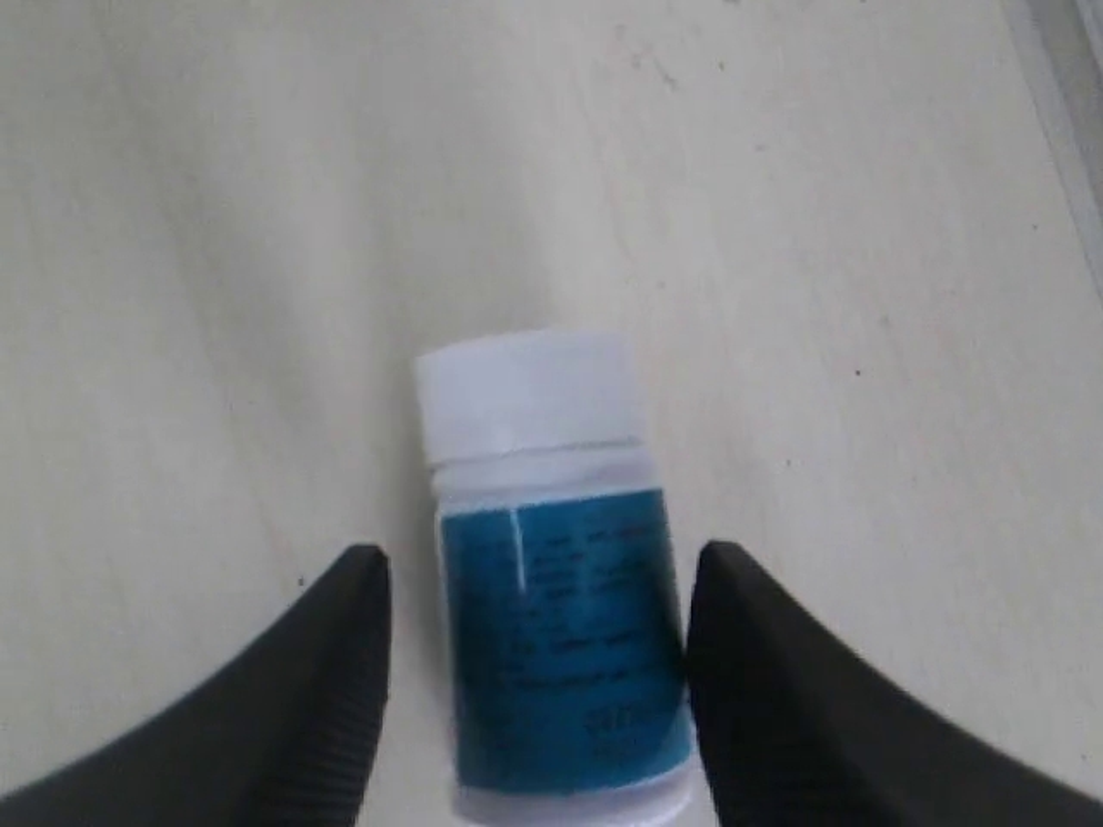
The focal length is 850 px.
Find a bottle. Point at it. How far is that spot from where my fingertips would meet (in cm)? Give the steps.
Where the fingertips would meet: at (544, 604), depth ≈ 12.0 cm
Bottle: at (573, 733), depth ≈ 10.6 cm
Forward = object depth − fingertip depth = 10.6 − 12.0 = -1.4 cm
Right of the fingertips ≈ 0.4 cm
Down from the fingertips ≈ 1.2 cm
Distance = √(forward² + right² + down²) = √((-1.4)² + 0.4² + 1.2²) = 1.9 cm
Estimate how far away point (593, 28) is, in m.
0.183
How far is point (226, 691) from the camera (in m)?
0.079
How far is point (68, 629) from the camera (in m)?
0.129
